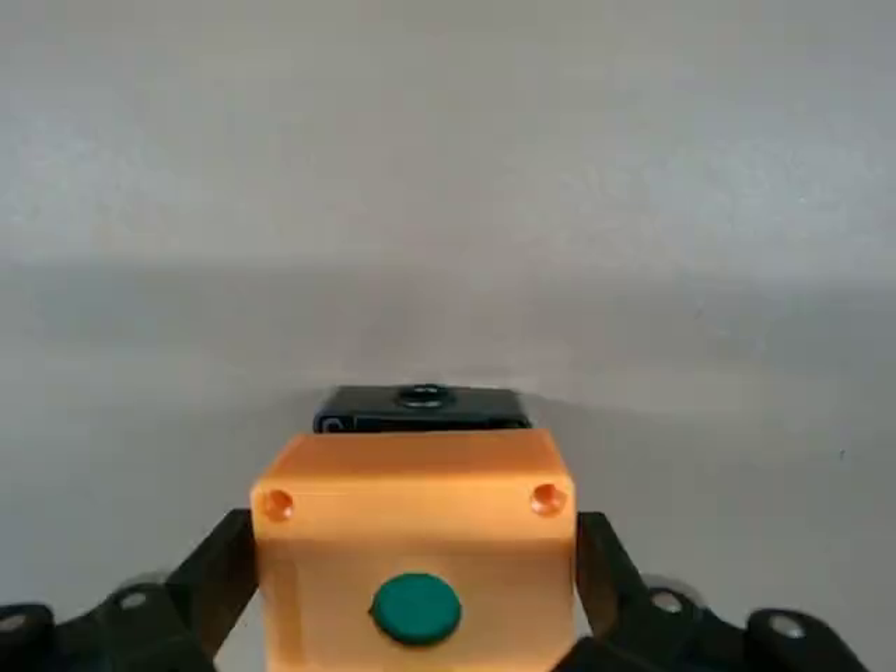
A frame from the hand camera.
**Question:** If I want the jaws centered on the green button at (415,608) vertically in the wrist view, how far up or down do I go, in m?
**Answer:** 0.008 m down

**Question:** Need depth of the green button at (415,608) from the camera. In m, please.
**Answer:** approx. 0.128 m

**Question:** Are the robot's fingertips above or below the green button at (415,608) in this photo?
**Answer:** above

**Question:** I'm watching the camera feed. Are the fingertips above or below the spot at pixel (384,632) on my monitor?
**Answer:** above

